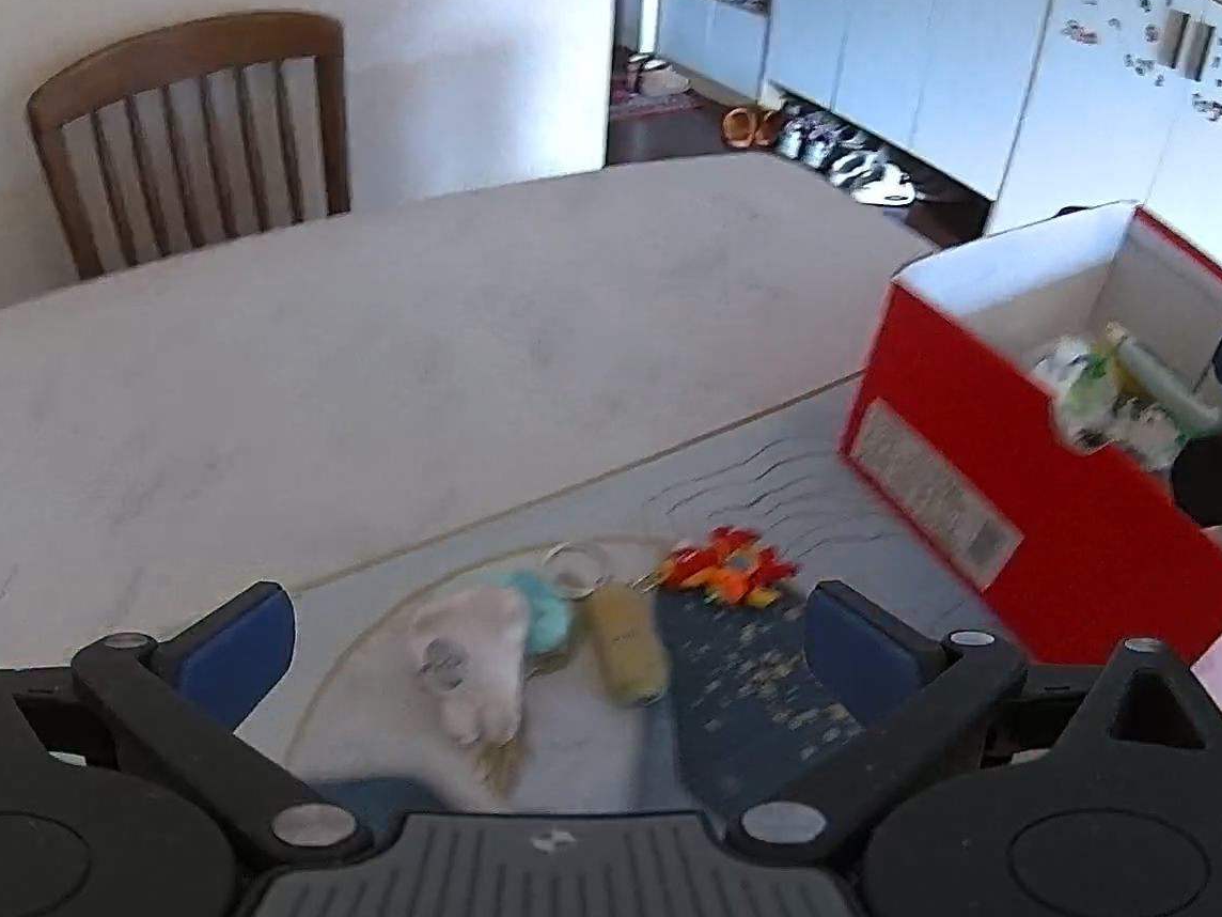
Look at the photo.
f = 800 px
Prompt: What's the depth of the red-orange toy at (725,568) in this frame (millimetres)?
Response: About 323 mm

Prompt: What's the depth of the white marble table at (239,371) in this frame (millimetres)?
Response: About 424 mm

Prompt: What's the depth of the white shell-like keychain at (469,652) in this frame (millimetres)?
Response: About 267 mm

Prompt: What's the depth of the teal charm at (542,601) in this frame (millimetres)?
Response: About 297 mm

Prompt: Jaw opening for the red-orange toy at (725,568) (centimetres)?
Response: About 5.0 cm

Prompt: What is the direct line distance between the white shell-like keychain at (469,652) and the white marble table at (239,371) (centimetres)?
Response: About 23.8 cm

